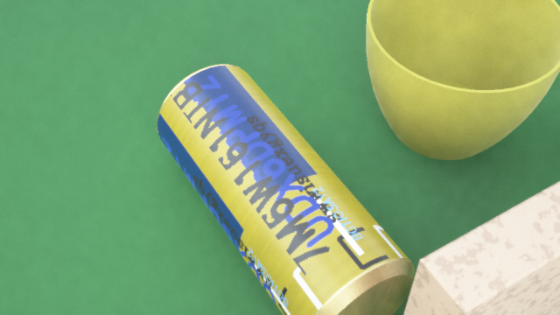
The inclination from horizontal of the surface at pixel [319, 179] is 24°.
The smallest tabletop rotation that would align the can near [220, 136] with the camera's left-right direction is 57°.
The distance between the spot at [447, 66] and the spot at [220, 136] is 5.9 inches.
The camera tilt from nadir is 39°.
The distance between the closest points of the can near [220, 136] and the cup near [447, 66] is 1.7 inches.
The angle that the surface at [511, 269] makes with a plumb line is 90°.
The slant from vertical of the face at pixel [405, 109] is 10°.
